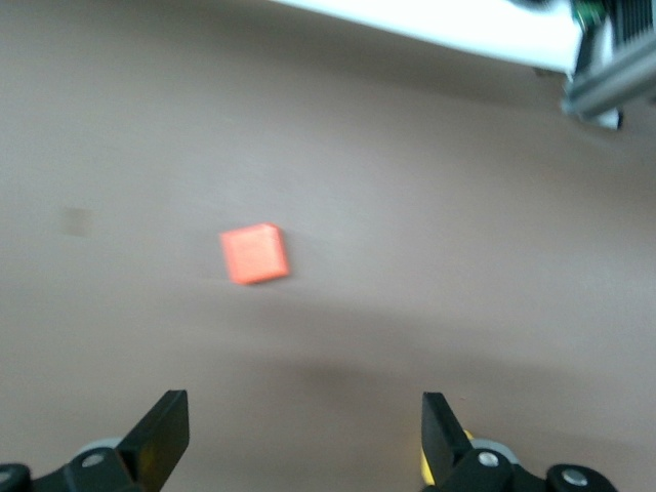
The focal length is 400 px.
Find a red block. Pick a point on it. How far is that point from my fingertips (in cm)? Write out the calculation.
Where the fingertips would meet: pixel (306, 400), depth ≈ 16.4 cm
Red block: pixel (253, 250), depth ≈ 38.0 cm
Ahead = object depth − fingertip depth = 38.0 − 16.4 = 21.6 cm
Right of the fingertips ≈ -6.4 cm
Down from the fingertips ≈ -6.2 cm
Straight-line distance = √(ahead² + right² + down²) = √(21.6² + (-6.4)² + (-6.2)²) = 23.4 cm
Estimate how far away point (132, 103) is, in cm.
41.3
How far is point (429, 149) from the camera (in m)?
0.430
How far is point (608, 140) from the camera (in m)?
0.441
